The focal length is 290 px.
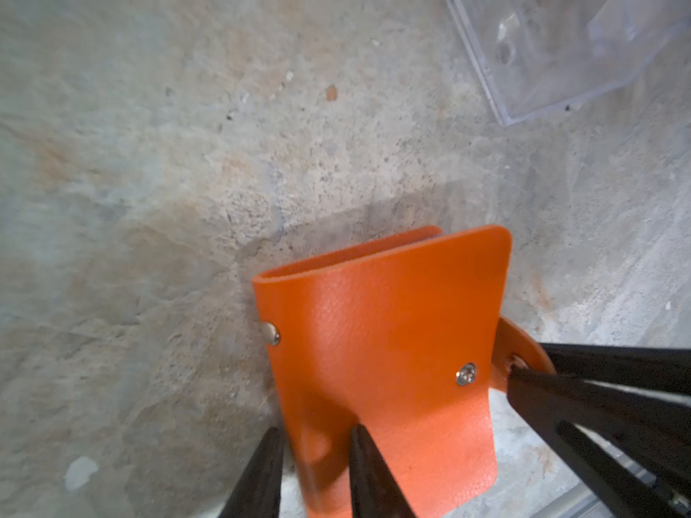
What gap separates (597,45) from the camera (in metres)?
0.130

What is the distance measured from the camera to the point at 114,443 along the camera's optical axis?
7.0 centimetres

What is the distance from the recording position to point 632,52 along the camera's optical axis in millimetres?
140

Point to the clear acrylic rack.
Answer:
[565,58]

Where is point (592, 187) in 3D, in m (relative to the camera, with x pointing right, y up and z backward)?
(0.110, 0.030, -0.146)

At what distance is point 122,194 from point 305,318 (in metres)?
0.052

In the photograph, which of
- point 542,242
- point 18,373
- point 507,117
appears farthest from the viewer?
point 542,242

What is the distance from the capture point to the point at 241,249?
0.257 feet

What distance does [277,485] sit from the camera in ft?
0.246

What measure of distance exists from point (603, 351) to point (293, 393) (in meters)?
0.093

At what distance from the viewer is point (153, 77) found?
64mm

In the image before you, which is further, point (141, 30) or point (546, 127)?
point (546, 127)

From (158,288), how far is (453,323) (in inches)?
3.41

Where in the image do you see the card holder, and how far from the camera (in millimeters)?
[385, 336], 85 millimeters

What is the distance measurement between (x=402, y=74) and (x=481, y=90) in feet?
0.107

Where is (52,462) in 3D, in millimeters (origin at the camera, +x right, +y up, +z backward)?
(-76, -49, -64)

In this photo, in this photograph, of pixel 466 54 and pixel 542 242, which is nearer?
pixel 466 54

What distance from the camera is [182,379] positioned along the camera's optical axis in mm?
76

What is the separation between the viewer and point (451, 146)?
0.106 metres
